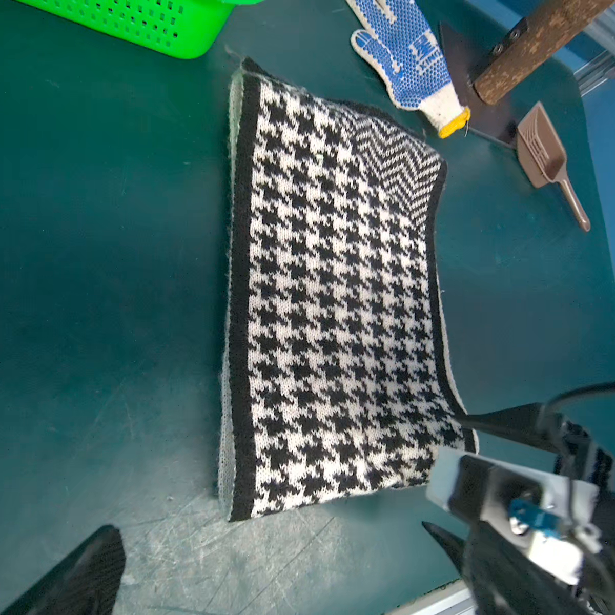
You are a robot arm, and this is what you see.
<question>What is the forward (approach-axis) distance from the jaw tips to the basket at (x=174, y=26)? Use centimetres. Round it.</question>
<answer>Along where the gripper points, the separation between its tips and the basket at (x=174, y=26) is 25 cm.</answer>
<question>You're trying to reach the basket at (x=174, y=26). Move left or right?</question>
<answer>To line up with the basket at (x=174, y=26), the gripper must shift left.</answer>
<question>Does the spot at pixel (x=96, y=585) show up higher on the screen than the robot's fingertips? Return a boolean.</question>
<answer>False.</answer>
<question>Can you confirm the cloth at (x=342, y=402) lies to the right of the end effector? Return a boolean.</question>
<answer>true</answer>
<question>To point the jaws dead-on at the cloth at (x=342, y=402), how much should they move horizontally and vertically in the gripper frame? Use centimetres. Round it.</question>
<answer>The alignment correction needed for the cloth at (x=342, y=402) in the tool frame is 4 cm right and 9 cm down.</answer>
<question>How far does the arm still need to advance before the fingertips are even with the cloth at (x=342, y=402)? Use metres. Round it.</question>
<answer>In the pointing direction, the distance still to close between the jaws and the cloth at (x=342, y=402) is 0.17 m.</answer>
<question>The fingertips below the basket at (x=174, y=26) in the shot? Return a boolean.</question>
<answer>True.</answer>
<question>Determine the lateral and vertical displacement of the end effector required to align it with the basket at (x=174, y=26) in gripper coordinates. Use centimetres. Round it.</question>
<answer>In gripper coordinates, pointing the fingers straight at the basket at (x=174, y=26) calls for a shift of 9 cm left and 16 cm up.</answer>
